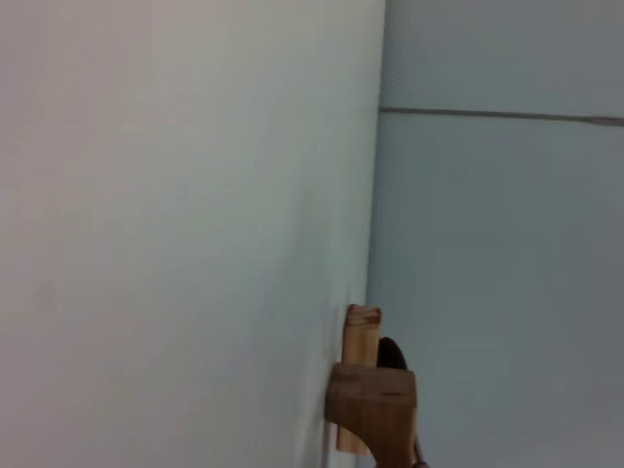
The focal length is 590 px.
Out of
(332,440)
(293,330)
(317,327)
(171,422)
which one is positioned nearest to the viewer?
(171,422)

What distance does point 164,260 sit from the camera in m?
0.055

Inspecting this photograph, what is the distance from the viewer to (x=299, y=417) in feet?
0.509

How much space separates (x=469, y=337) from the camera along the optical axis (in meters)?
0.498

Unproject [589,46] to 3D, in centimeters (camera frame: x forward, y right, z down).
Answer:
(43.5, 20.6, -13.8)

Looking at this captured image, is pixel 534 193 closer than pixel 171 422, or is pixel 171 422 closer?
pixel 171 422

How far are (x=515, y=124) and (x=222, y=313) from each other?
16.86 inches

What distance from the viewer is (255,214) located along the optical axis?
0.089 m

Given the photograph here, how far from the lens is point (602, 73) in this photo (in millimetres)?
437

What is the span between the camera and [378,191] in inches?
19.39

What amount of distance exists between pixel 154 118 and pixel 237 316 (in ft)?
0.129

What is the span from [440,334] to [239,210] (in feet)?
1.472

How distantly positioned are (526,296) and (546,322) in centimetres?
2.6

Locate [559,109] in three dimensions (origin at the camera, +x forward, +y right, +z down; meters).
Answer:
(0.448, 0.190, -0.095)

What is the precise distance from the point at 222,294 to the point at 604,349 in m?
0.478

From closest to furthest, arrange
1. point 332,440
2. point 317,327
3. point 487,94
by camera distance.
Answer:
point 317,327
point 332,440
point 487,94

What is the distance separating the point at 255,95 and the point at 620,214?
0.442 metres

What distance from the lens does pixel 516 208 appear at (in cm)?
46.8

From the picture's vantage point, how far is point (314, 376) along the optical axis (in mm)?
180

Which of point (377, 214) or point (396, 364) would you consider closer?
point (396, 364)

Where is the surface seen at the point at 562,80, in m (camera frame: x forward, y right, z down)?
(0.444, 0.190, -0.116)

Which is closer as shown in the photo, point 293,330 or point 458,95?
point 293,330

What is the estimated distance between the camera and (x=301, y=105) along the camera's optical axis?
12.2 centimetres
